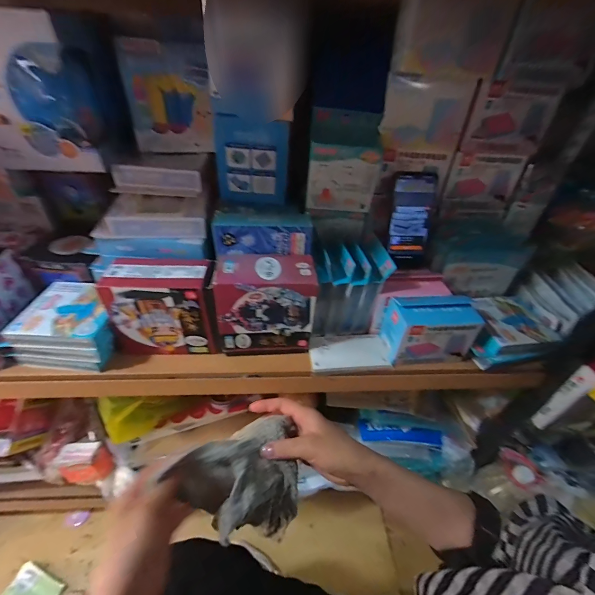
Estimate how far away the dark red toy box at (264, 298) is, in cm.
47.0
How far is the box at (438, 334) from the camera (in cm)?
49.8
